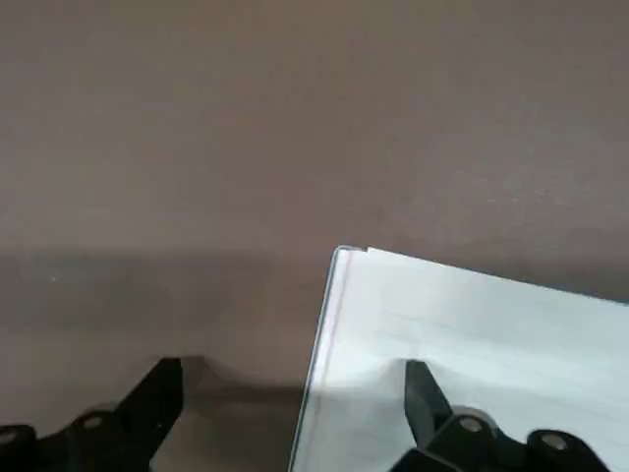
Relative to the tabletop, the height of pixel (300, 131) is 0.0 cm.
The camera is 15.1 cm above the tabletop.
